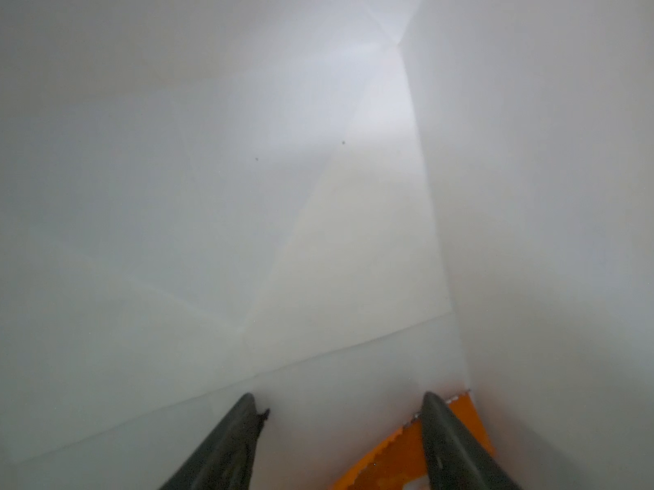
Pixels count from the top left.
Do you see an orange snack packet anywhere? Yes or no?
=> Yes
